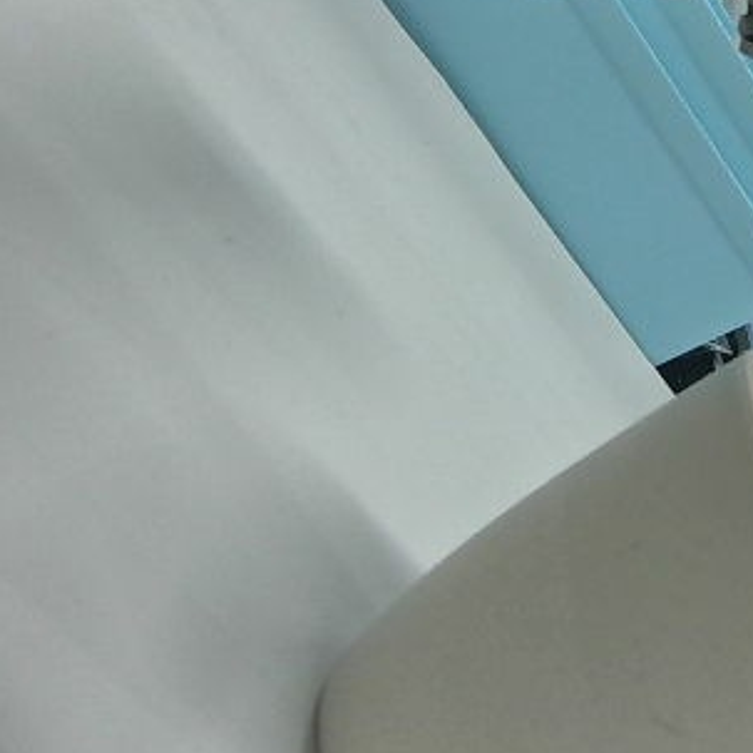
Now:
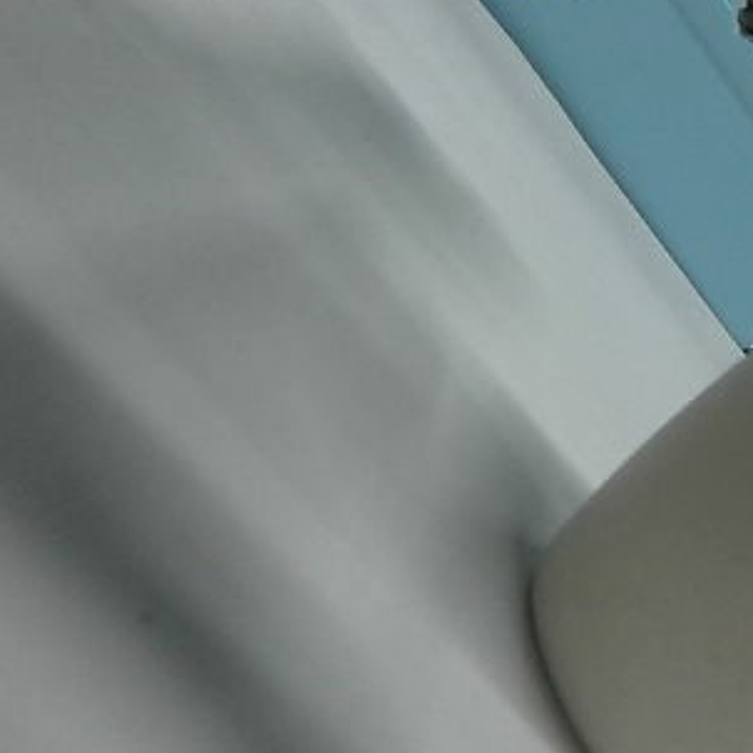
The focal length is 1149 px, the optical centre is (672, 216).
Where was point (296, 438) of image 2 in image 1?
[79, 581]
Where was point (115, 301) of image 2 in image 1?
out of view
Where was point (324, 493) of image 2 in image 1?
[99, 631]
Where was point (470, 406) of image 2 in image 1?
[289, 504]
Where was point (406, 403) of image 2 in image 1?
[212, 518]
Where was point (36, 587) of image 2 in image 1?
out of view
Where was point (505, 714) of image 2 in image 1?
out of view
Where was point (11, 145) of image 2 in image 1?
out of view
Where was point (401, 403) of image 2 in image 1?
[207, 519]
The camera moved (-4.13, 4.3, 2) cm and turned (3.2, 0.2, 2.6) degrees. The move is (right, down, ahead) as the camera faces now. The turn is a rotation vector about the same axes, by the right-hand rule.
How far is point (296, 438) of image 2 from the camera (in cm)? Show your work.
Same point in image 1: (79, 581)
Lens distortion: small
With the camera's turn undone = (79, 581) rotated by (-3.2, -0.2, -2.6) degrees = (81, 681)
Parallax in y = 681 − 438 = 243 px
Pixels from centre = 681 − 216 = 465 px
Depth = (focal length × move down − pixels from centre × move ahead) / parallax = (1149 × 4.3 − 465 × 2) / 243 = (4940.7 − 930) / 243 = 4010.7 / 243 = 16.5 cm
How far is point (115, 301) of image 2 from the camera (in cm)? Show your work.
Same point in image 1: out of view, so can't triangulate
Estimated depth ≈ 14.6 cm
